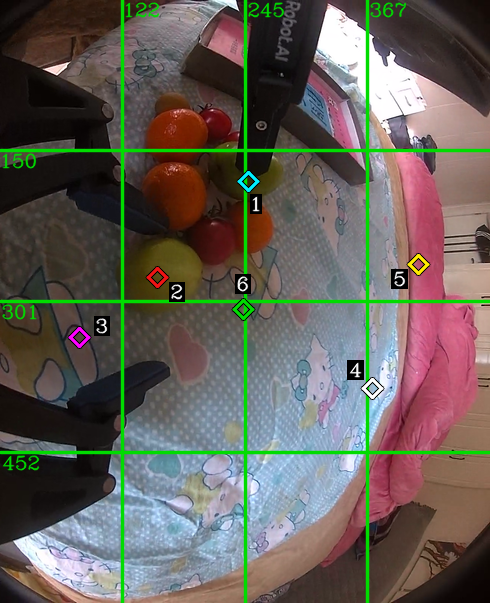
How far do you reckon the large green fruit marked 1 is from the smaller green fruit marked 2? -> Just about 8.3 cm.
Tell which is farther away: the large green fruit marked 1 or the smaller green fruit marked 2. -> The large green fruit is the farther one.
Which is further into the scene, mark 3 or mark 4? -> That would be mark 4.
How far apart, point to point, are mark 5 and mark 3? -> That's roughly 77.9 cm.
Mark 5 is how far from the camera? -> Roughly 51.0 cm from the viewpoint.
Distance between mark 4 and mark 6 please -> About 34.0 cm apart.
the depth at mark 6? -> Maybe 17.0 cm.
